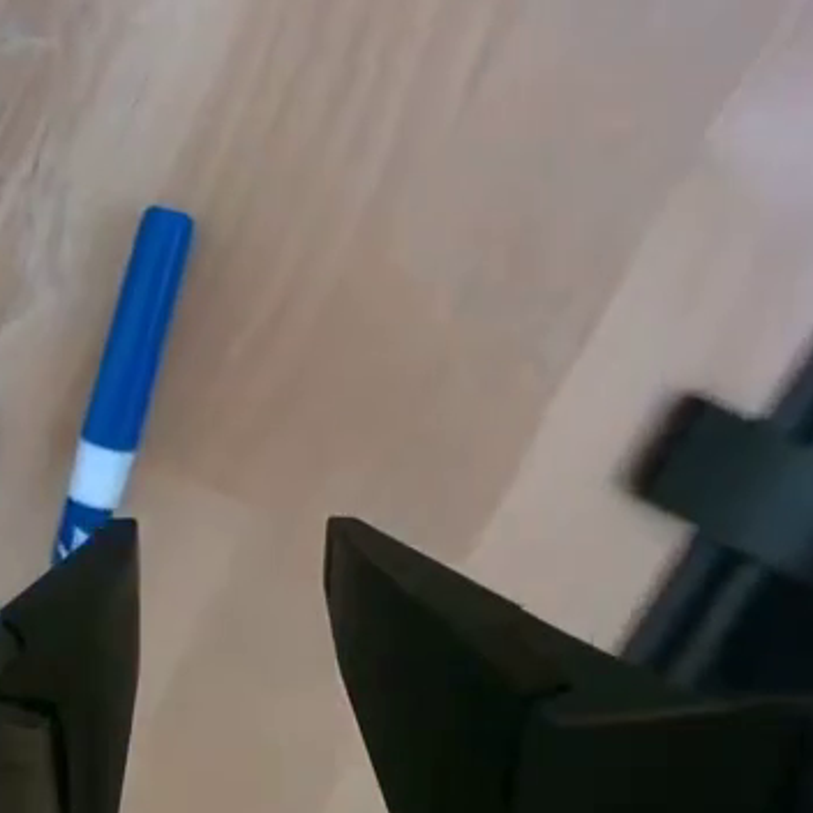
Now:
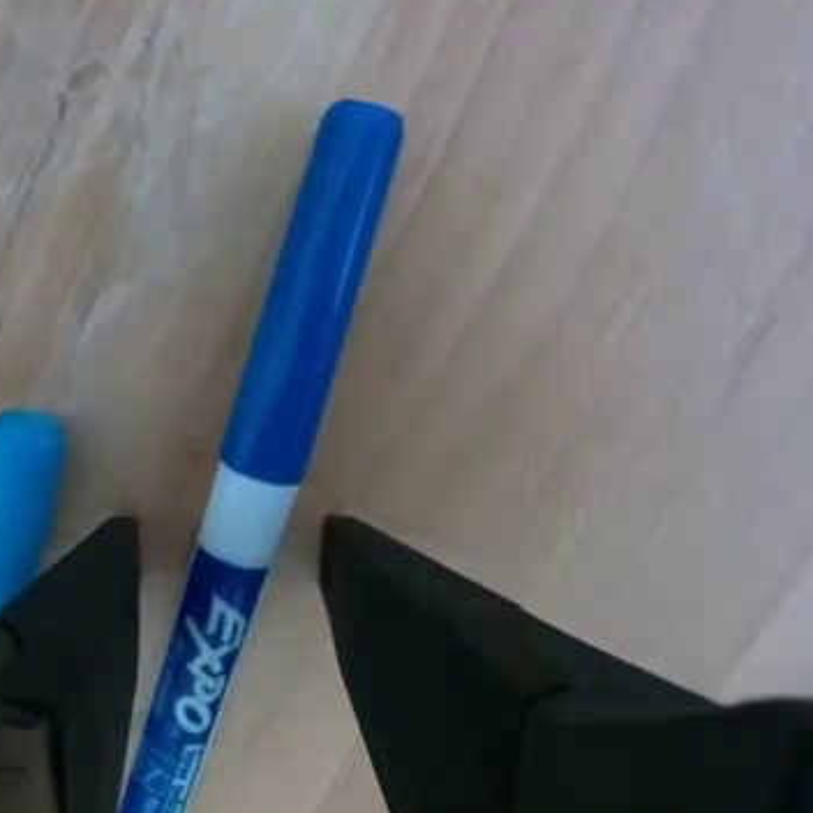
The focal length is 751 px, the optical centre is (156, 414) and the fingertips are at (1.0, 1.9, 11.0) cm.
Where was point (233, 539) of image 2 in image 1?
[91, 490]
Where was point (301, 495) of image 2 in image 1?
[138, 458]
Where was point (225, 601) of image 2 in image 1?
[81, 530]
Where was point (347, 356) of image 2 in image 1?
[168, 364]
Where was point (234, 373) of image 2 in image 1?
[90, 380]
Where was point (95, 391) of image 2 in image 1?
[1, 388]
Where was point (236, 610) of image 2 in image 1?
[88, 527]
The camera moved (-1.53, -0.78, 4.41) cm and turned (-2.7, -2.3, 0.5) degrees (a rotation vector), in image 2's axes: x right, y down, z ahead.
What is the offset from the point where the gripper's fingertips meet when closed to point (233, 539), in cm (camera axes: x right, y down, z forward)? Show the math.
Match in image 1: (91, 490)
Lens distortion: small
Without the rotation = (91, 490) rotated by (2.7, 2.3, -0.5) degrees = (122, 455)
Disparity in x = 122 - 233 = -111 px
Pixels from centre = 122 - 156 = -34 px
Depth = (focal length · move right - pixels from centre · move ahead) / disparity = (751 · (-1.53) - (-34) · 4.41) / (-111) = (-1149.03 - (-149.94)) / (-111) = -999.09 / (-111) = 9.0 cm
Right of the camera = (x - centre x) · depth / focal length = (233 - 156) · 9.0 / 751 = 0.9 cm
Down from the camera = (y - centre y) · depth / focal length = (539 - 414) · 9.0 / 751 = 1.5 cm
Offset = (right, down, depth) - fingertips = (0.9, 1.5, 9.0) - (1.0, 1.9, 11.0) = (-0.1, -0.4, -2.0) cm
Between the fingers? maybe
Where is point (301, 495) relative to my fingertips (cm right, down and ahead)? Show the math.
Match in image 1: (138, 458)
Lens distortion: small
Without the rotation = (138, 458) rotated by (2.7, 2.3, -0.5) degrees = (168, 423)
Disparity in x = 168 - 301 = -133 px
Pixels from centre = 168 - 156 = 12 px
Depth = (focal length · move right - pixels from centre · move ahead) / disparity = (751 · (-1.53) - 12 · 4.41) / (-133) = (-1149.03 - 52.92) / (-133) = -1201.95 / (-133) = 9.0 cm
Right of the camera = (x - centre x) · depth / focal length = (301 - 156) · 9.0 / 751 = 1.7 cm
Down from the camera = (y - centre y) · depth / focal length = (495 - 414) · 9.0 / 751 = 1.0 cm
Offset = (right, down, depth) - fingertips = (1.7, 1.0, 9.0) - (1.0, 1.9, 11.0) = (0.7, -0.9, -2.0) cm
Between the fingers? maybe
